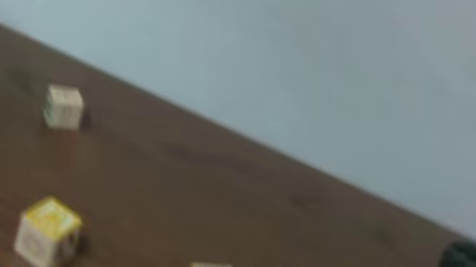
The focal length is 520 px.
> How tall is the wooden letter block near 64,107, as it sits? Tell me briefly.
It stands 32 mm high.
